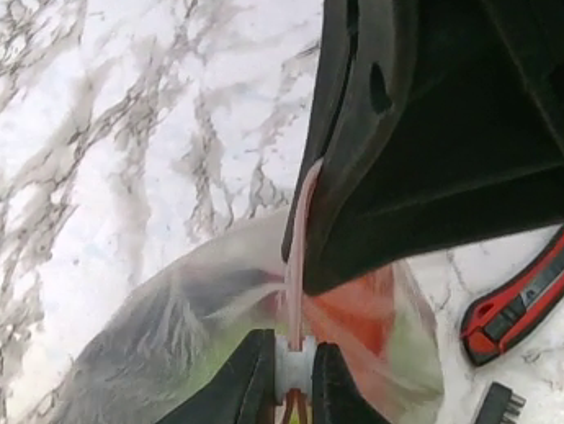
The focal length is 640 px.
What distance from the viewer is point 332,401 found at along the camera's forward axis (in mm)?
99

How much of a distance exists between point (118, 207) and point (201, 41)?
0.537ft

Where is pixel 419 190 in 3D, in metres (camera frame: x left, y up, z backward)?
(-0.031, 0.005, -0.143)

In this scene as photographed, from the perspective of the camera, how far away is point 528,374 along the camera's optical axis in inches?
16.26

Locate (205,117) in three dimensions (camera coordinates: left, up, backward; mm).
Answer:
(61, 74, -526)

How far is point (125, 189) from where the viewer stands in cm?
50.2

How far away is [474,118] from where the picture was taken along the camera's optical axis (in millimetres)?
131

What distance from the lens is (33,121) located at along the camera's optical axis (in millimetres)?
537

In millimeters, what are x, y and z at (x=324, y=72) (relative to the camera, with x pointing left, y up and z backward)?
(-10, 30, -144)

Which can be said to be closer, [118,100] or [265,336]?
[265,336]

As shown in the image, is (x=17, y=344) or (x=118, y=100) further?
(x=118, y=100)

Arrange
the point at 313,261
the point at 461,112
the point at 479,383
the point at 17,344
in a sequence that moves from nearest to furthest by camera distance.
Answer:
1. the point at 461,112
2. the point at 313,261
3. the point at 479,383
4. the point at 17,344

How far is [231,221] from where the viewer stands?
1.583 ft

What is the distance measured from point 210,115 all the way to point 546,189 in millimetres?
405

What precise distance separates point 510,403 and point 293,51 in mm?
327

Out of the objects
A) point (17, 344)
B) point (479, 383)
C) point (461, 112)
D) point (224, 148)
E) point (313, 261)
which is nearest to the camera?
point (461, 112)

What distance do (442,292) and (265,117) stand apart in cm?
19.7

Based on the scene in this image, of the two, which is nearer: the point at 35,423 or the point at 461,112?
the point at 461,112

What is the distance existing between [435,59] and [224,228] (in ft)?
1.255

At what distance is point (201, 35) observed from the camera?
563 millimetres

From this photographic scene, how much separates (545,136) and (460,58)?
3.5 centimetres

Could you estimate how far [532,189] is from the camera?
0.480 feet

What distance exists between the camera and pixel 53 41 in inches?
22.55
